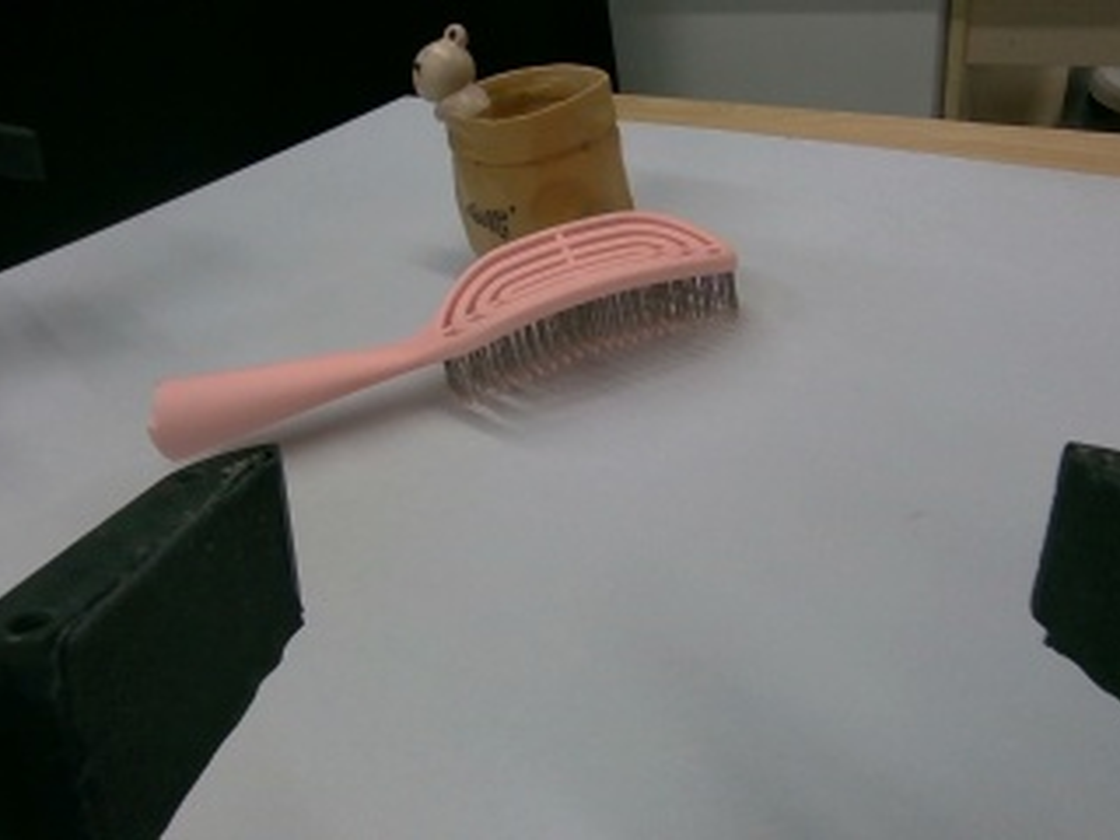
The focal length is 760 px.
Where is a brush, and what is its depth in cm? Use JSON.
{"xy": [586, 288], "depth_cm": 26.7}
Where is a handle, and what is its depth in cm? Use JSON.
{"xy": [211, 407], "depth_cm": 26.8}
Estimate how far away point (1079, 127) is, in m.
1.720
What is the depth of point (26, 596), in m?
0.063
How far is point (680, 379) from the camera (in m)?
0.273
